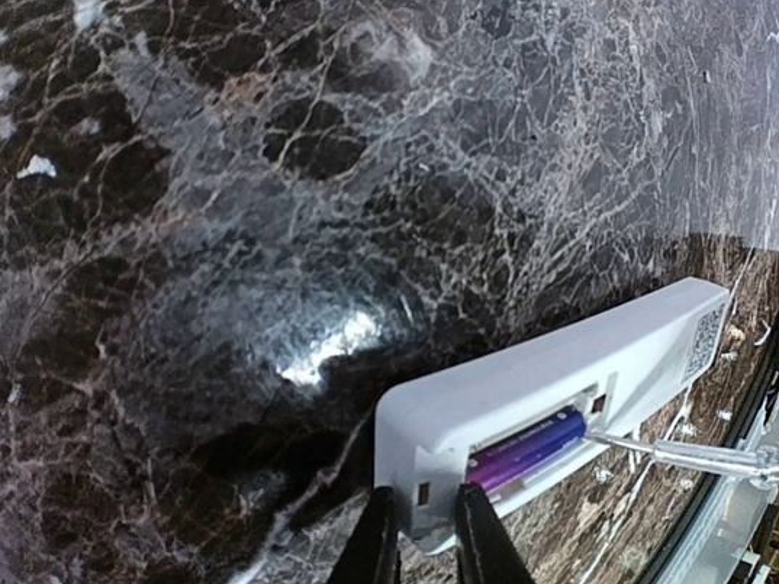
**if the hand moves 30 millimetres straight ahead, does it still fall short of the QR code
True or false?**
True.

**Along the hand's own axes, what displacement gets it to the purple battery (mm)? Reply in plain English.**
Estimate: 16 millimetres to the right, 2 millimetres up and 9 millimetres forward.

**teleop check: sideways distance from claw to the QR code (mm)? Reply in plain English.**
100 millimetres to the right, approximately.

